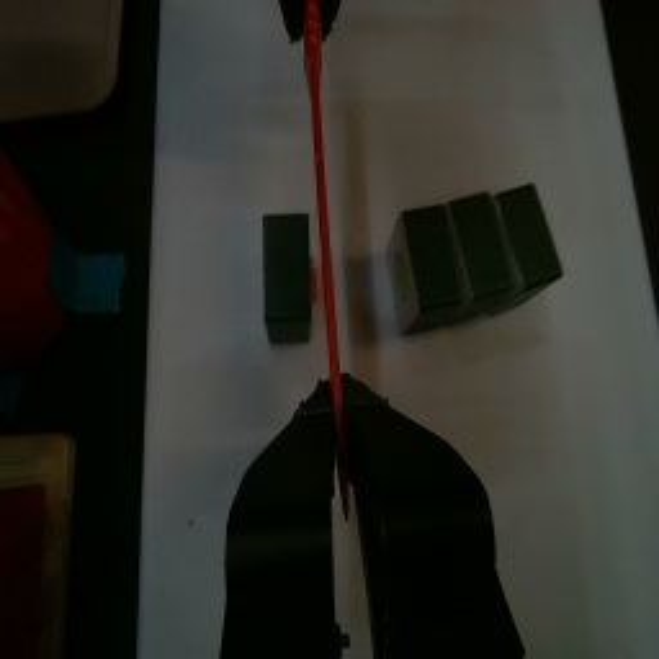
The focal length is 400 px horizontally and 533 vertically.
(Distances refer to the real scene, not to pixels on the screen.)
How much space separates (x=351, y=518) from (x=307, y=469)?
0.075 meters

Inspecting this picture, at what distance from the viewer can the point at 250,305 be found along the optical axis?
0.165 m

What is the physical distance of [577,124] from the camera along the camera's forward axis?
0.184 meters

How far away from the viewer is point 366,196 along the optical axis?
6.96 inches

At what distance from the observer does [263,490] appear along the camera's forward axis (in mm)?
79

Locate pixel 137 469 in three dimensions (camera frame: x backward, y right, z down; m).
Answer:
(-0.155, -0.076, 0.041)

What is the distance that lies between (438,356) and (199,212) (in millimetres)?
112

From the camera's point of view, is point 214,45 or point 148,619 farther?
point 214,45

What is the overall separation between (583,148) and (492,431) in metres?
0.109

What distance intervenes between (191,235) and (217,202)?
0.016m

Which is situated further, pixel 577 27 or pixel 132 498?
pixel 577 27

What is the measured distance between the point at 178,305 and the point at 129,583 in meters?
0.082

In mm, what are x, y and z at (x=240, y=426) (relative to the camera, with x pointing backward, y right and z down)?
(-155, -36, 28)

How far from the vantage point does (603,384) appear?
0.161 metres

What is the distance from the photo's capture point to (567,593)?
0.148 metres

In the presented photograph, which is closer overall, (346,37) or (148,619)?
(148,619)

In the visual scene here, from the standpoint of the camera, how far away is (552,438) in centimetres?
15.8

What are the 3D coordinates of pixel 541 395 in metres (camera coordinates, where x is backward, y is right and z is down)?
(-0.161, 0.086, 0.020)

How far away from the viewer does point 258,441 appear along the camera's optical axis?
155 mm

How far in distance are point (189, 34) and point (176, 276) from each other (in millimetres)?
94

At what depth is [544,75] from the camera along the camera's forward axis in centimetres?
18.8
